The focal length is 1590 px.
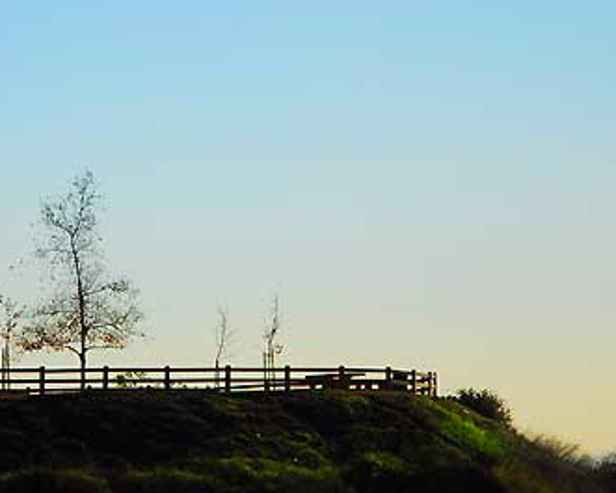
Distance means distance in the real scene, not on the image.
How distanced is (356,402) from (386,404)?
1.54 m

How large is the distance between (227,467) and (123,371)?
35.8ft

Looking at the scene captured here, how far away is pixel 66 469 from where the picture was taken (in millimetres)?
51331

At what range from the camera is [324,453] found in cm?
5959

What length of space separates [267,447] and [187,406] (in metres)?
4.26

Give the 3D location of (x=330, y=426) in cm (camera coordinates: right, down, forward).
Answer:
(87, 706, 6289)

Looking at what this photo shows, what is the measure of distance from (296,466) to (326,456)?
110 inches

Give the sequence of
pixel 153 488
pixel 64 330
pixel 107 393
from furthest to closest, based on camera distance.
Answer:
pixel 64 330 → pixel 107 393 → pixel 153 488

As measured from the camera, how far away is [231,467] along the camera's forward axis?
54.4 m

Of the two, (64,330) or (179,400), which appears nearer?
(179,400)

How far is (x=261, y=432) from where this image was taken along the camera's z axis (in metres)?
59.8

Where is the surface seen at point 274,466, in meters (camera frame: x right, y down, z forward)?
(-1.17, 7.59, 55.62)

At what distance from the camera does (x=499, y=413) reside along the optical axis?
80494 millimetres

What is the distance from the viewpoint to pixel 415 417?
66.6 metres

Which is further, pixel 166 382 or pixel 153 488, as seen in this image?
pixel 166 382

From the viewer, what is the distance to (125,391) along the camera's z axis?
61540 millimetres

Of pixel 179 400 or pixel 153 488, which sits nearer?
pixel 153 488

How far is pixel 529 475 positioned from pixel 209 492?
1706cm

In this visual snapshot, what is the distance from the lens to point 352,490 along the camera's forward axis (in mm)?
56030

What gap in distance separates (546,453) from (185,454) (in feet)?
81.5

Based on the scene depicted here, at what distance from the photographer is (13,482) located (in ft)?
159

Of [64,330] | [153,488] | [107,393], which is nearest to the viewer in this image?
[153,488]

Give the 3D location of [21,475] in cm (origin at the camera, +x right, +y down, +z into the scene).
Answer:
(-874, 697, 4876)
